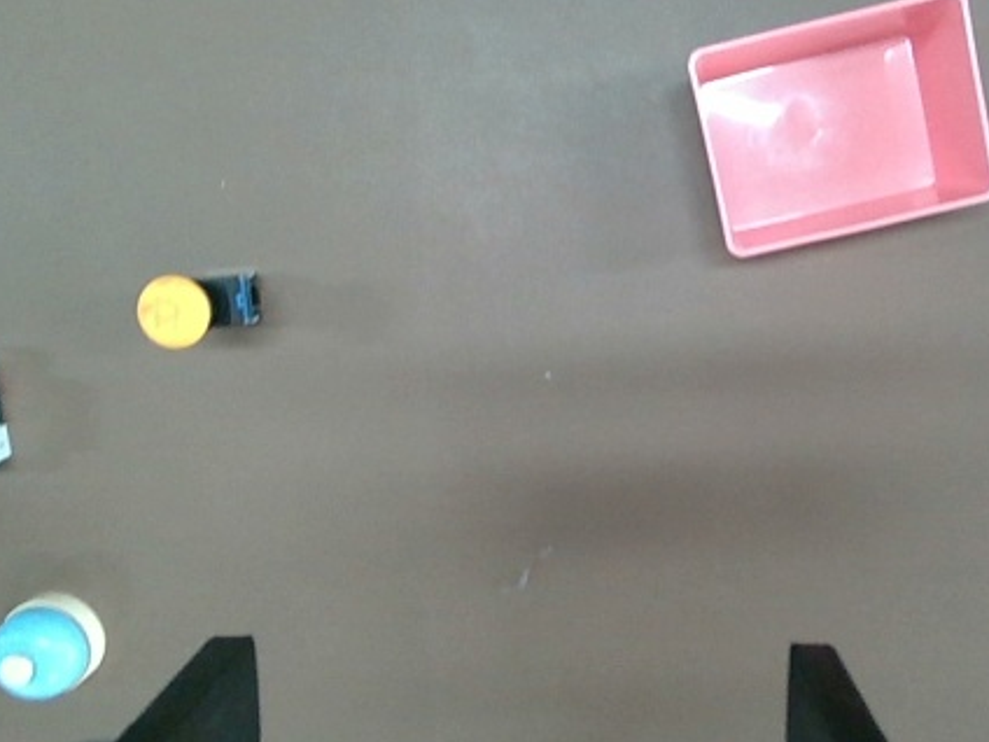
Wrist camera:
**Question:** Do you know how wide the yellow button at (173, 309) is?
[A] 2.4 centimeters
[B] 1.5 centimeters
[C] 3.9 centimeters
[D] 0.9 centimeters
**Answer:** C

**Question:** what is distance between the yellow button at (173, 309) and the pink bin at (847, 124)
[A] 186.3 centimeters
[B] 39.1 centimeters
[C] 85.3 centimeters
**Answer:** B

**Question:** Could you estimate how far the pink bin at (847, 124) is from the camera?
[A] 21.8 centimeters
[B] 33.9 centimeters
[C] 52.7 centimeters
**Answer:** C

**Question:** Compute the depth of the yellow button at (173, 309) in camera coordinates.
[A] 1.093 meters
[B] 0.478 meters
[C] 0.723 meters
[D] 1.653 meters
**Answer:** B

